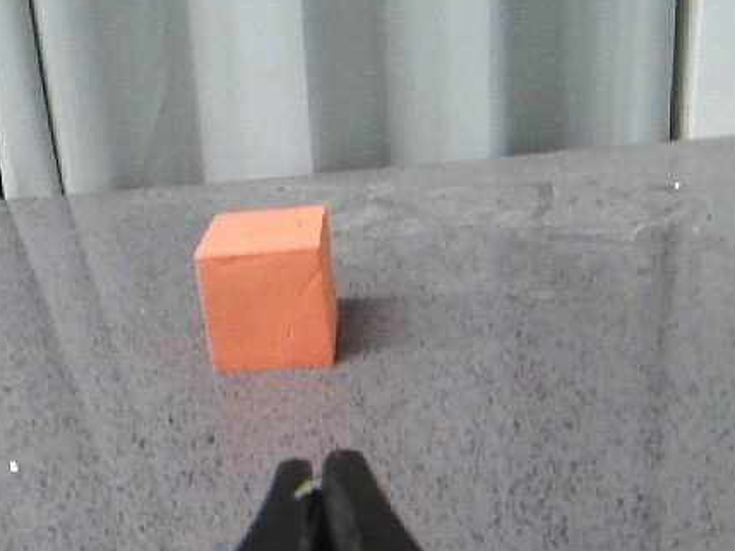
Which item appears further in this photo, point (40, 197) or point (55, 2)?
point (40, 197)

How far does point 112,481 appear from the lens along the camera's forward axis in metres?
0.331

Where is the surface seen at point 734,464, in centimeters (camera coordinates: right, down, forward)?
(13.2, 6.8, 31.4)

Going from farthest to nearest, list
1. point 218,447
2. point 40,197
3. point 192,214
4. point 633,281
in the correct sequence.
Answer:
point 40,197
point 192,214
point 633,281
point 218,447

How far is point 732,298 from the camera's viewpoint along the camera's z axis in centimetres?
44.2

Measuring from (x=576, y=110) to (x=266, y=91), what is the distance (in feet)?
0.854

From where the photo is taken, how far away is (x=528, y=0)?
0.686m

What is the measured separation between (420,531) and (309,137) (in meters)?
0.491

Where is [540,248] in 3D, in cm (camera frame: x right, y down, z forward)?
(10.6, -1.6, 52.7)

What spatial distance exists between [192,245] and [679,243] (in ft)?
1.037

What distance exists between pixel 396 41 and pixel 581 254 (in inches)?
10.94

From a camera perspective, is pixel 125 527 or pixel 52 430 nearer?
pixel 125 527

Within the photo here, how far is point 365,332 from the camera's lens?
0.437 m

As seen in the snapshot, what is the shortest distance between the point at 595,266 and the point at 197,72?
0.388 meters

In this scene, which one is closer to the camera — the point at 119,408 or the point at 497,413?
the point at 497,413

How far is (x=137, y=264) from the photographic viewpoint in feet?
1.856

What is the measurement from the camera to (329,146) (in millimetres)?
737

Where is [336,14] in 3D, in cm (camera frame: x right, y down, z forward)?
(-2.6, -21.3, 69.3)

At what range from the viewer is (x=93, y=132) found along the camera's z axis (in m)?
0.725

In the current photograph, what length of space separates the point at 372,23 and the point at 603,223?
26.5 centimetres

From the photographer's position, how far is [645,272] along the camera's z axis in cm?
48.0

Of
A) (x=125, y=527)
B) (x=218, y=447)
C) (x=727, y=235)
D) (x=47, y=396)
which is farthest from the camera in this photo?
(x=727, y=235)

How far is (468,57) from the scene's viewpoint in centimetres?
70.3
